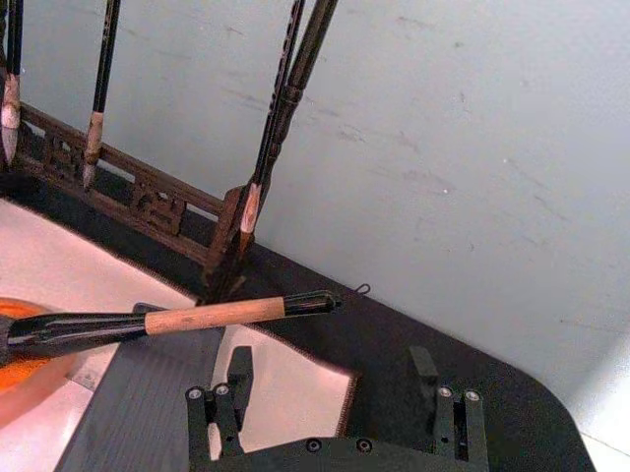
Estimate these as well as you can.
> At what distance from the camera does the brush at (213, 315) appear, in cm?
22.9
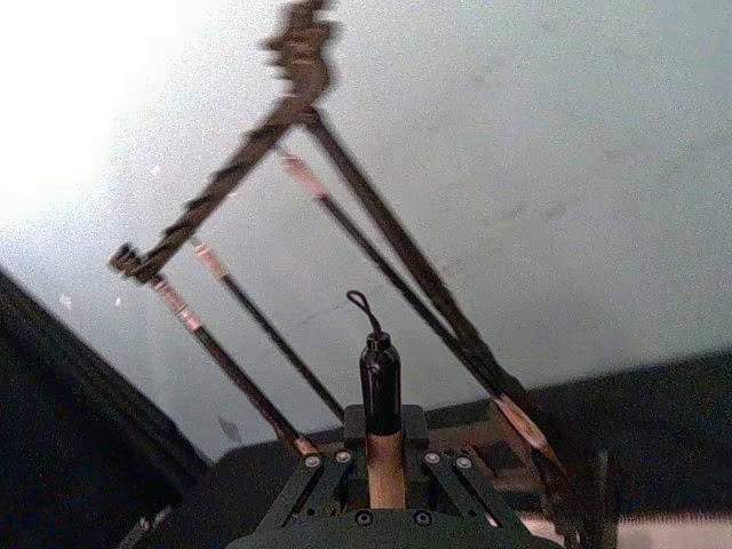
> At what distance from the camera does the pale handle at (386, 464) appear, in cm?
14.7
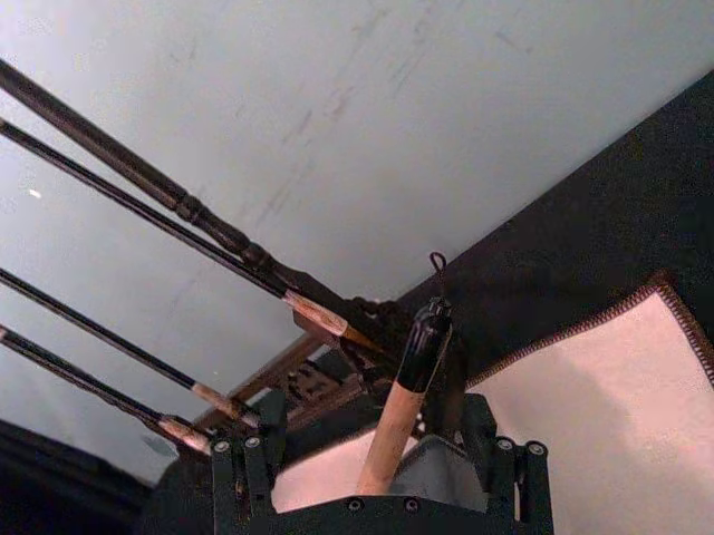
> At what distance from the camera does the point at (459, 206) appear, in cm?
38.0
